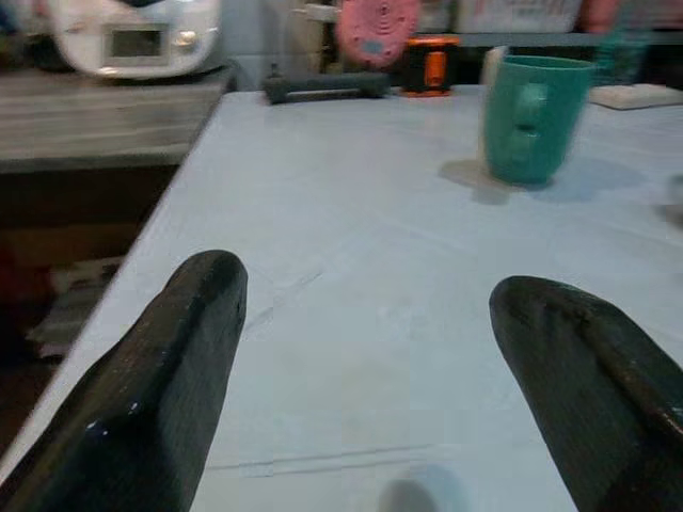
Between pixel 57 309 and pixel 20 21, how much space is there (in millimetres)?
627

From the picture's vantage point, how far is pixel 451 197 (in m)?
0.350

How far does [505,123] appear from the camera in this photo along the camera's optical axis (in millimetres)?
341

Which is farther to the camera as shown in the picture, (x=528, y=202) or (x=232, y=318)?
(x=528, y=202)

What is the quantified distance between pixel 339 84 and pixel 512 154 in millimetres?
417

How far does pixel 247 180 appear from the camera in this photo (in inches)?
15.16

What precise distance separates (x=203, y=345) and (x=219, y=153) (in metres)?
0.412

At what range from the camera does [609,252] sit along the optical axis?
0.908 ft

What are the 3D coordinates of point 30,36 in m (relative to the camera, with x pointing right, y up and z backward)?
(-0.669, 0.461, -0.918)

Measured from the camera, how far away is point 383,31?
0.719 meters

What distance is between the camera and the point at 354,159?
1.421ft

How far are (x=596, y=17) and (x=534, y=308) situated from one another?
3.160 feet

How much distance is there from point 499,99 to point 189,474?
13.72 inches

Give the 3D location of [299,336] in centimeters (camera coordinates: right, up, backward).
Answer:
(-2.2, -3.9, -20.6)

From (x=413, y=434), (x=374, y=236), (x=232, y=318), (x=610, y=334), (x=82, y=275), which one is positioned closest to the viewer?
(x=610, y=334)

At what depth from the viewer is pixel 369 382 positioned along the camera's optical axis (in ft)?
0.597

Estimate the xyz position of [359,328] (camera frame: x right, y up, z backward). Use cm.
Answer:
(0.7, -3.6, -21.2)

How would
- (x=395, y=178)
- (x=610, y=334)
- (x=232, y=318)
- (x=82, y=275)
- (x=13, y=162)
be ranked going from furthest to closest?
(x=82, y=275) > (x=13, y=162) > (x=395, y=178) > (x=232, y=318) > (x=610, y=334)

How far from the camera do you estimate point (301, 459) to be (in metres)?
0.151

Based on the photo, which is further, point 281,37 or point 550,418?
point 281,37

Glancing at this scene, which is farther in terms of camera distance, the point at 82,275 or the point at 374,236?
the point at 82,275

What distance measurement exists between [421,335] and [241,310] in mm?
126

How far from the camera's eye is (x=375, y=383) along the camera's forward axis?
181 mm
